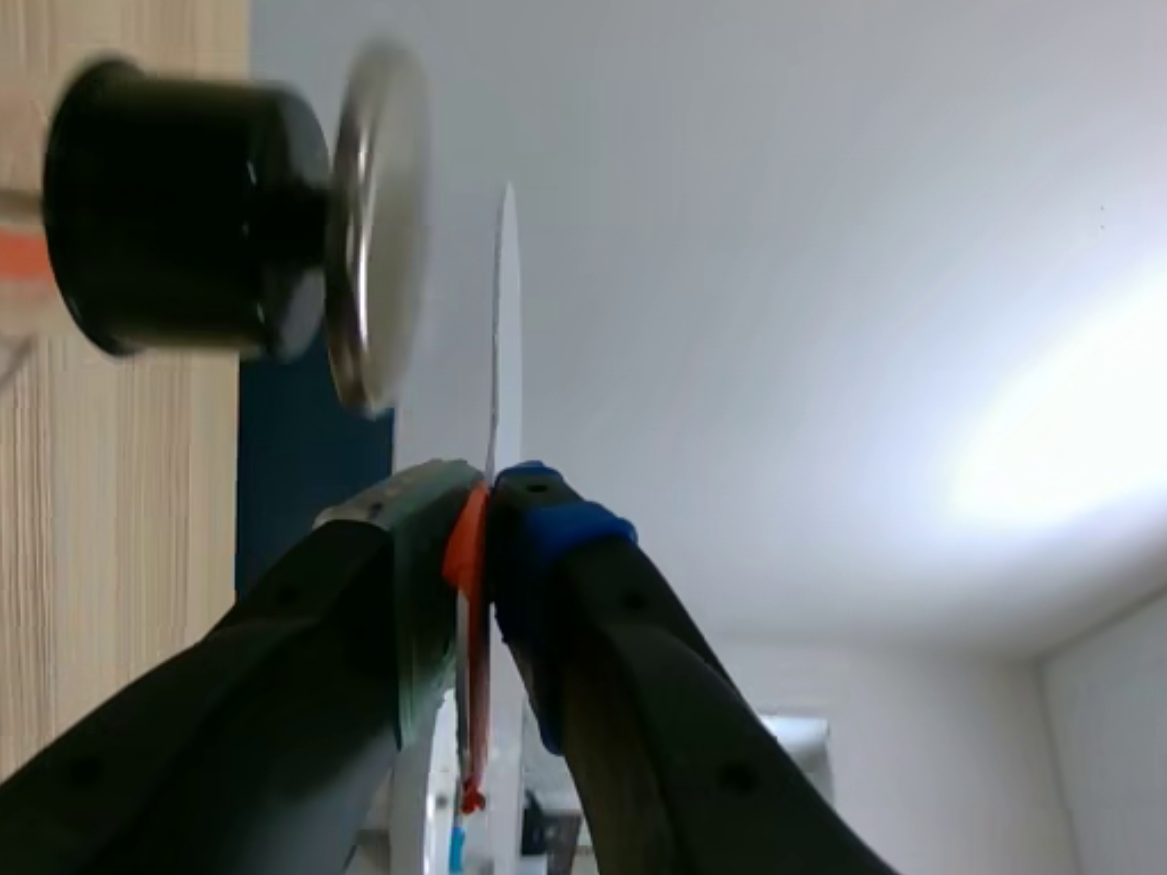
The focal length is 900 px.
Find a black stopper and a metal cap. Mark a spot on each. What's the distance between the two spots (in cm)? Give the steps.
Black stopper: pixel (185, 213), depth ≈ 10.4 cm
Metal cap: pixel (379, 172), depth ≈ 10.2 cm
Gap across the image ≈ 2.3 cm
Depth gap = 10.4 - 10.2 = 0.2 cm
Total distance = √(gap across the image² + depth gap²) = √(2.3² + 0.2²) = 2.3 cm
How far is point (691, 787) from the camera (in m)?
0.07
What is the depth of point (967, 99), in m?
1.06
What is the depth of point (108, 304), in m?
0.11
